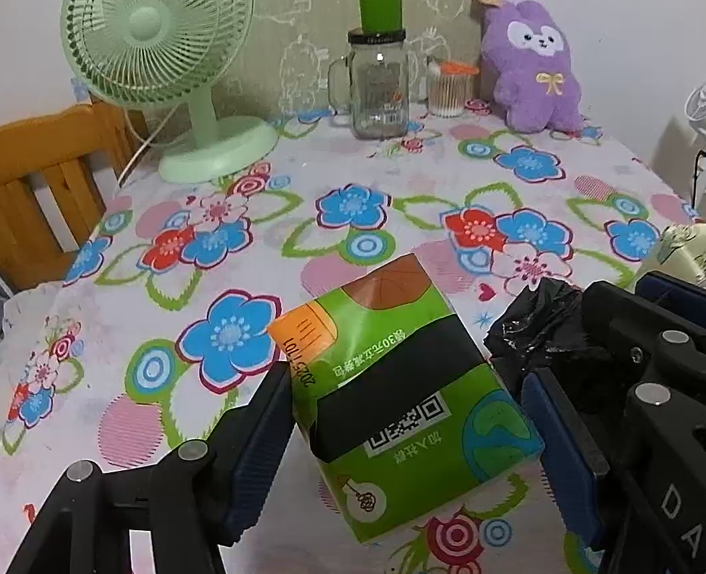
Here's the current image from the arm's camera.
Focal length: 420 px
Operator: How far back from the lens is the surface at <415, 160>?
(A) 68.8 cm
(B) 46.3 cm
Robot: (B)
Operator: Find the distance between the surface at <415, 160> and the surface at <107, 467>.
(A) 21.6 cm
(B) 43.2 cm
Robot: (B)
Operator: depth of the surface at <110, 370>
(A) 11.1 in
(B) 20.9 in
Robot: (A)
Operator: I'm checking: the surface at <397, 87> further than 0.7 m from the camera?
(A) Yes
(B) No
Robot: (B)
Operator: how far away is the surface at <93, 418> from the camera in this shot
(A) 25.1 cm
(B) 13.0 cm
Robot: (A)
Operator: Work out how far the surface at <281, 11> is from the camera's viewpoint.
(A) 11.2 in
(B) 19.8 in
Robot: (B)
